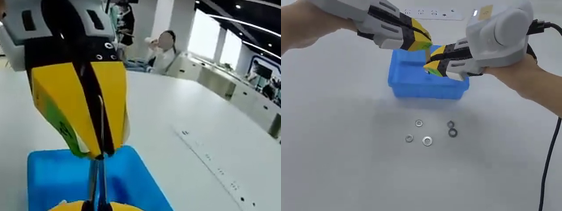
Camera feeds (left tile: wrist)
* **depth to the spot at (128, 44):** 244 cm
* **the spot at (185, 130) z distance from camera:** 40 cm
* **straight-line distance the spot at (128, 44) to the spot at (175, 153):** 237 cm
